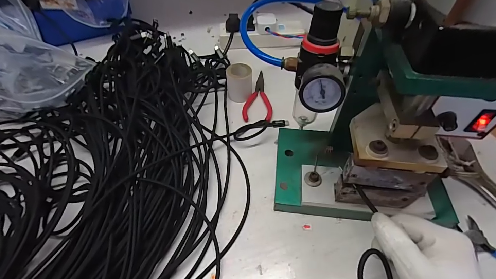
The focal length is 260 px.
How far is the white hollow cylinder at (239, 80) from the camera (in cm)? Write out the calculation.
Edge pixels: (238, 63), (240, 102)
True size across the view ≈ 6.5 cm
Apparent size = √((240 - 238)² + (102 - 63)²) = 39 px
Distance = focal length × true size / apparent size = 260 × 6.5 / 39 = 43.3 cm
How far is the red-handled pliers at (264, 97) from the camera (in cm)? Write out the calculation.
Edge pixels: (260, 71), (245, 122)
True size across the view ≈ 9.0 cm
Apparent size = √((260 - 245)² + (122 - 71)²) = 53 px
Distance = focal length × true size / apparent size = 260 × 9.0 / 53 = 44.2 cm
